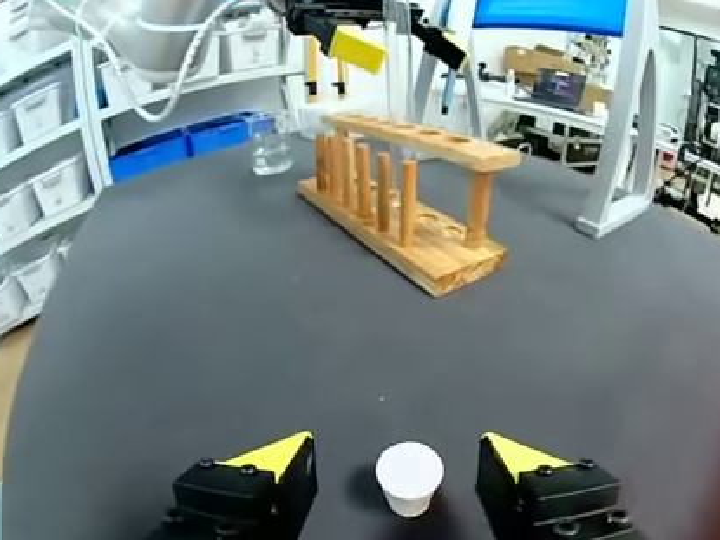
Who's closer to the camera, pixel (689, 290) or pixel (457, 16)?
pixel (689, 290)

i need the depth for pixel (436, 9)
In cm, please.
40.7

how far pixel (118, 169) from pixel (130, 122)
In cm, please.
63.2

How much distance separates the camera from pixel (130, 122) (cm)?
182.9

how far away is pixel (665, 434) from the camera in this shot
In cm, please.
11.5

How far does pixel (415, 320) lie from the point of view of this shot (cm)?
20.8

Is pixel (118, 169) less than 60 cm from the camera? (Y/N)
N.

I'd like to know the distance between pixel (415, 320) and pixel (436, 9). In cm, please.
44.6

